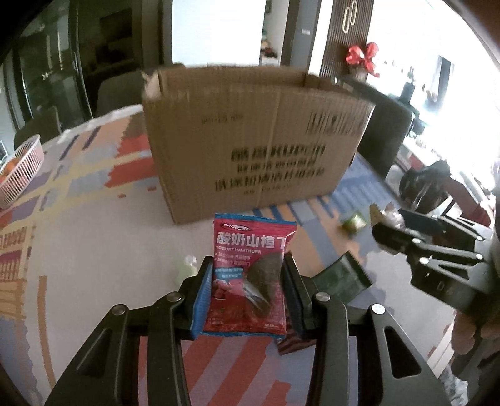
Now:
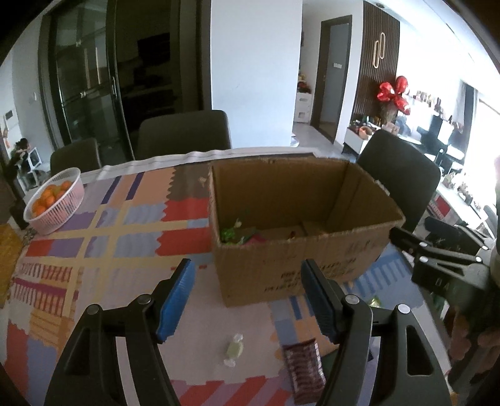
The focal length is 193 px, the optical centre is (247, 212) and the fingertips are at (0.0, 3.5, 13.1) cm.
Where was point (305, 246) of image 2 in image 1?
[252, 99]
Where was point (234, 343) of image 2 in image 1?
[185, 266]
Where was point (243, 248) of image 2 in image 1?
[175, 99]
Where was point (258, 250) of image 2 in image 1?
[193, 97]
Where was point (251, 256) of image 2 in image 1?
[184, 108]
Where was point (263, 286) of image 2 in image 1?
[212, 178]
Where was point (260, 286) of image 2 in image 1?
[208, 177]
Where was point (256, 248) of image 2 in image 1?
[189, 94]
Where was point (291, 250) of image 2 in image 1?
[234, 102]
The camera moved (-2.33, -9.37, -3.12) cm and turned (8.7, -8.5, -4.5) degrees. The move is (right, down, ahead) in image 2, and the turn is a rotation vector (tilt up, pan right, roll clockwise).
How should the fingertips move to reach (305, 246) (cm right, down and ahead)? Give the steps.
Same point in image 1: (252, 99)
Lens distortion: too large to triangulate
Depth by eye ≈ 16.6 cm
Right of the camera ≈ 5.2 cm
Down from the camera ≈ 3.1 cm
From the fingertips = (right, down, depth) − fingertips = (5.2, 3.1, 16.6) − (0.0, 3.5, 13.1) = (5.2, -0.4, 3.5) cm
Between the fingers? no
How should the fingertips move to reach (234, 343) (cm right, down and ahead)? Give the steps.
Same point in image 1: (185, 266)
Lens distortion: too large to triangulate
Depth by eye ≈ 21.3 cm
Right of the camera ≈ -1.8 cm
Down from the camera ≈ 17.5 cm
From the fingertips = (right, down, depth) − fingertips = (-1.8, 17.5, 21.3) − (0.0, 3.5, 13.1) = (-1.8, 14.0, 8.2) cm
Between the fingers? no
